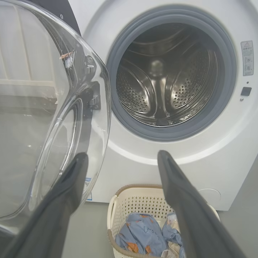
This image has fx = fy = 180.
Operator: Check: the basket at (x=127, y=204) nearer than 97cm to camera?
Robot: yes
Operator: Estimate the distance between the camera and the spot at (x=257, y=132). Reply in plain English.
Robot: The camera is 47.6cm from the spot at (x=257, y=132).
Operator: the depth at the spot at (x=111, y=150)? Reply in plain English.
Robot: I'd say 52.5cm.
Operator: If you stretched a string from the basket at (x=127, y=204) straight to the spot at (x=210, y=138), how long would it be? Reply in plain English.
Robot: About 33.1cm apart.
Operator: What is the direct line distance between the spot at (x=257, y=132) and the spot at (x=181, y=150)? Reply in plain English.
Robot: About 20.9cm, straight-line.
Operator: Depth estimate for the spot at (x=105, y=18), please. Reply in plain English.
Robot: Roughly 37.2cm from the viewpoint.
Operator: What is the depth value of the spot at (x=181, y=117)? Reply in plain English.
Robot: Close to 52.6cm.
Operator: In this image, is the spot at (x=218, y=126) over 30cm away from the camera?
Robot: yes
